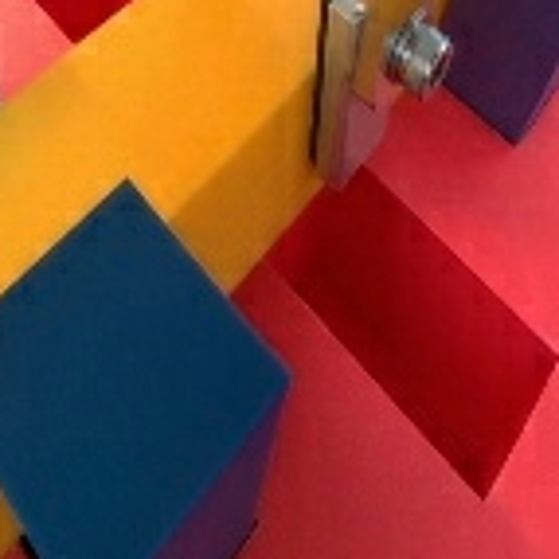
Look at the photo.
Ranking pixel [400, 291] and pixel [56, 451] by distance from the camera, which comes out farther?
=> Pixel [400, 291]
Under 420 mm from the camera, pixel [424, 322]?
=> Yes
From the camera's point of view, is pixel [201, 404] or pixel [123, 37] farther away?
=> Pixel [123, 37]
I need the actual distance from pixel [123, 37] to pixel [201, 404], not the on-screen one. (in mm)
=> Approx. 70 mm
Tell me the distance from the viewpoint to pixel [1, 431]. (in mm)
=> Approx. 66 mm
